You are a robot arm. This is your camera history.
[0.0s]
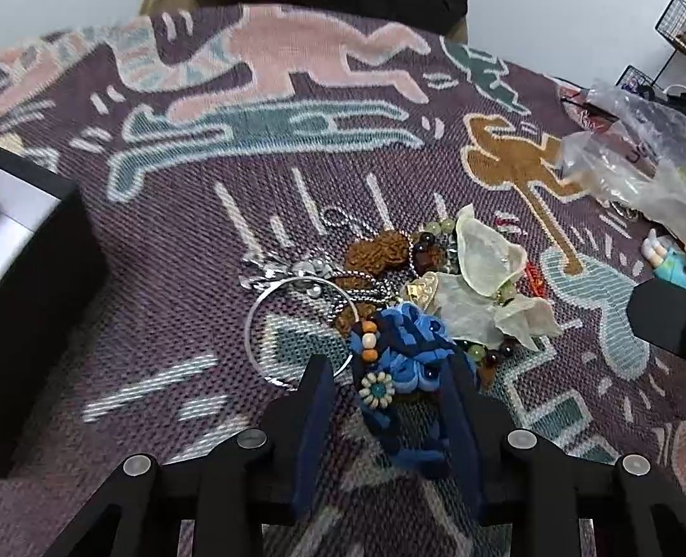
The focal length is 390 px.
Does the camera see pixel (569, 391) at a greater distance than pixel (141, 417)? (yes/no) yes
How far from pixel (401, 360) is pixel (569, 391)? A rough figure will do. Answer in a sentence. The Euclidean distance from pixel (569, 391) to pixel (401, 360) measures 12 centimeters.
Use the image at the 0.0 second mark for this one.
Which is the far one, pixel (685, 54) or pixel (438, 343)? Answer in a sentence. When pixel (685, 54) and pixel (438, 343) are compared by camera distance, the farther is pixel (685, 54).
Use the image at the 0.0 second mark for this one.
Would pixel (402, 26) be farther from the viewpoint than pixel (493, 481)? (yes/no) yes
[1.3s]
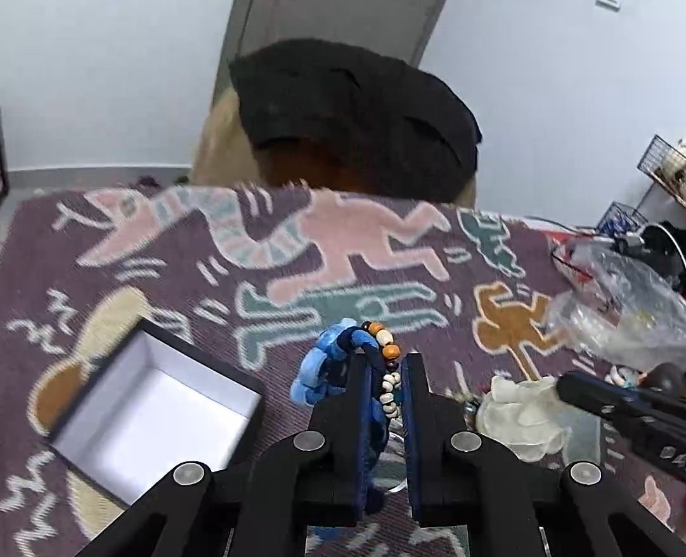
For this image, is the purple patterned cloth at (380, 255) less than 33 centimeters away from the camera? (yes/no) no
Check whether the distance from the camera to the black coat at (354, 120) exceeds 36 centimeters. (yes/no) yes
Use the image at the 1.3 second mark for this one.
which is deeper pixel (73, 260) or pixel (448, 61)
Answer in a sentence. Given pixel (73, 260) and pixel (448, 61), the farther one from the lens is pixel (448, 61).
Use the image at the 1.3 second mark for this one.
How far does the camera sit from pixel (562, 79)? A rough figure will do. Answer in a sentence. The z-distance from the camera to pixel (562, 79) is 95 centimeters.
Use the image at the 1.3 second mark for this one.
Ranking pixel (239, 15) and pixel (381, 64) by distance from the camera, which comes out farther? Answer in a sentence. Of the two, pixel (239, 15) and pixel (381, 64), the farther is pixel (239, 15).
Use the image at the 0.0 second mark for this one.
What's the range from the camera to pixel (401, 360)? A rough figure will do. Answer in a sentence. The distance from the camera to pixel (401, 360) is 15 centimeters.
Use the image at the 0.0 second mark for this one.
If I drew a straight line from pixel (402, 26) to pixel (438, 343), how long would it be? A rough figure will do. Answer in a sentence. A straight line from pixel (402, 26) to pixel (438, 343) would be 36 centimeters long.
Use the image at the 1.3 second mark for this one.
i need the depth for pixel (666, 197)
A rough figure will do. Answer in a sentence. Pixel (666, 197) sits 70 centimeters from the camera.
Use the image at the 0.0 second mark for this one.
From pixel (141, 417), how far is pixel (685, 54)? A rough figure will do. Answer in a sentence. The vector from pixel (141, 417) to pixel (685, 54) has a length of 92 centimeters.
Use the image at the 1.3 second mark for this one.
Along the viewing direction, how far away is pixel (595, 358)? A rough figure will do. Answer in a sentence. Seen from the camera, pixel (595, 358) lies at a depth of 44 centimeters.
